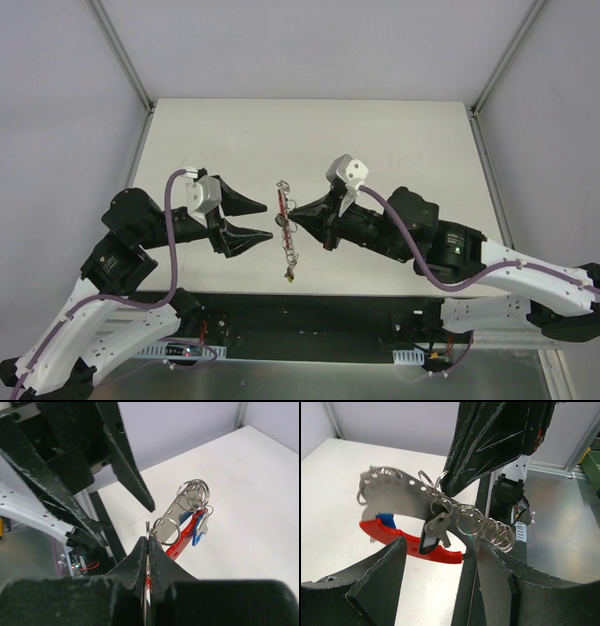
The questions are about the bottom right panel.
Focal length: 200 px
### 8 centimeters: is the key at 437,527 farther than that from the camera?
yes

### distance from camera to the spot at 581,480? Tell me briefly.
Close to 77.8 centimeters.

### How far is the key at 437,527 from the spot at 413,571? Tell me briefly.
Best guess: 37.9 centimeters.

